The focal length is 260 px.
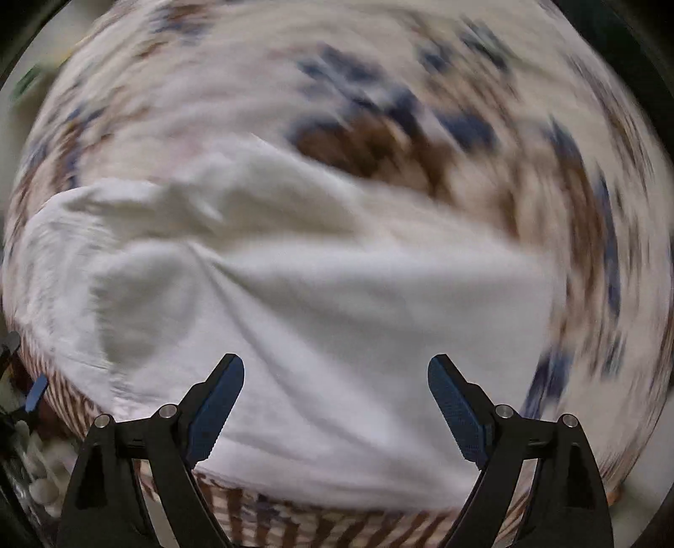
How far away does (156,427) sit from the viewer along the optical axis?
55mm

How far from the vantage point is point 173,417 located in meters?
0.062

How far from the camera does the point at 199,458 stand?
0.059 metres

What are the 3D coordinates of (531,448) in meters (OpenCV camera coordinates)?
(0.057, 0.047, 0.049)

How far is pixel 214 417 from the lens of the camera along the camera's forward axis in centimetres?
7.5

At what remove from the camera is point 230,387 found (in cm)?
9.2

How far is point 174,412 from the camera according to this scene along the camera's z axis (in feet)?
0.210

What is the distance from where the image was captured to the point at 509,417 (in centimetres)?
6.2

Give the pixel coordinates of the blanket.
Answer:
[421,84]

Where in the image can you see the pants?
(316,316)

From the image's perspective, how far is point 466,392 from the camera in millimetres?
78
